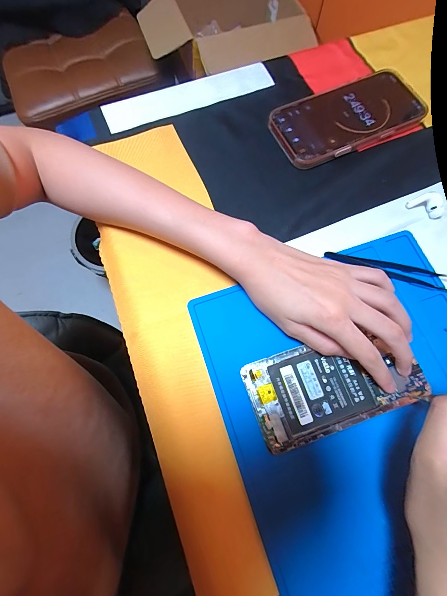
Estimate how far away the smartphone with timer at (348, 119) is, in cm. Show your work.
Opposite edges: (277, 143), (415, 94)
Physical size across the view ≈ 16.5 cm
Size in pixels = sqrt((415 - 277)^2 + (143 - 94)^2) = 146 px
Focal length ≈ 280 px
Distance from the camera = focal length * physical size / size in pixels = 280 * 16.5 / 146 = 31.6 cm
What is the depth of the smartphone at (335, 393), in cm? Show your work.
Opposite edges: (258, 423), (418, 364)
Physical size across the view ≈ 14.0 cm
Size in pixels = sqrt((418 - 258)^2 + (423 - 364)^2) = 171 px
Distance from the camera = focal length * physical size / size in pixels = 280 * 14.0 / 171 = 22.9 cm
